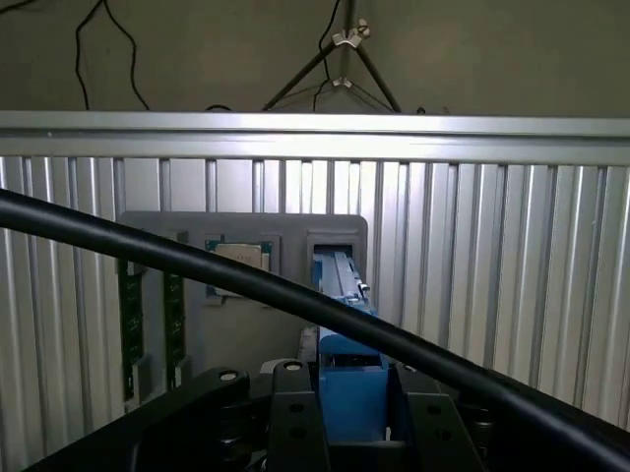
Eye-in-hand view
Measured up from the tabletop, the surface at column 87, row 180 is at 0 inches.
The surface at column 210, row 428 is 9 inches above the tabletop.
